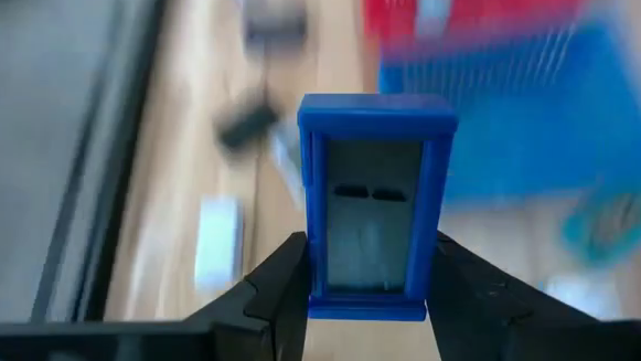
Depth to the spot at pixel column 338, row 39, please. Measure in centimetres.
~35.7 centimetres.
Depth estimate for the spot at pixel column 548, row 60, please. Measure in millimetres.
~247 millimetres.
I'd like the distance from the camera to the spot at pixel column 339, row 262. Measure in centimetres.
~9.9 centimetres.
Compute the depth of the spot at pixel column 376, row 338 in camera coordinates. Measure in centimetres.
~26.0 centimetres.
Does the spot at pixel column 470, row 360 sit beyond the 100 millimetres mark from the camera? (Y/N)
N.
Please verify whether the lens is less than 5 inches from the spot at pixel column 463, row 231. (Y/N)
N.
